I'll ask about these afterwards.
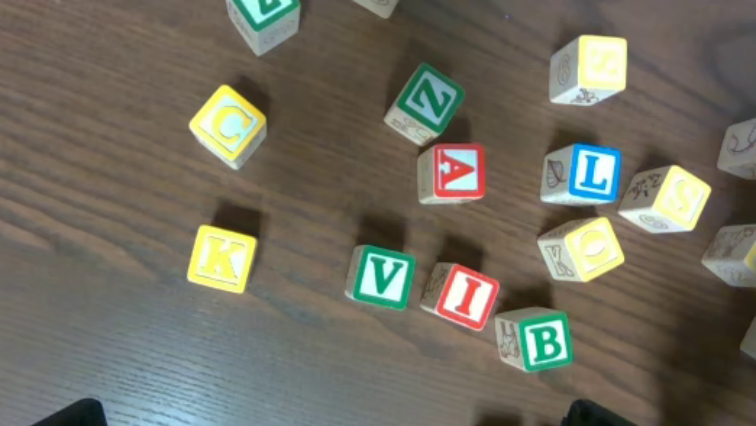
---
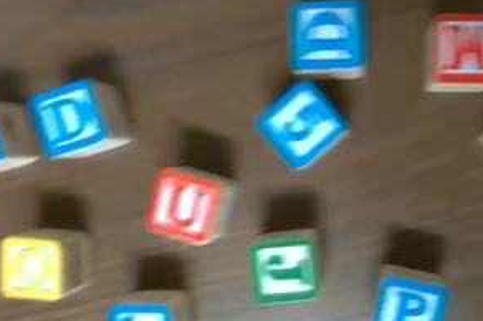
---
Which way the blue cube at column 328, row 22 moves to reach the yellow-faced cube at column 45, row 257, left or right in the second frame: left.
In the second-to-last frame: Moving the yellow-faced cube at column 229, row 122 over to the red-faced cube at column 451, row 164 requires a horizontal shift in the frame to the right.
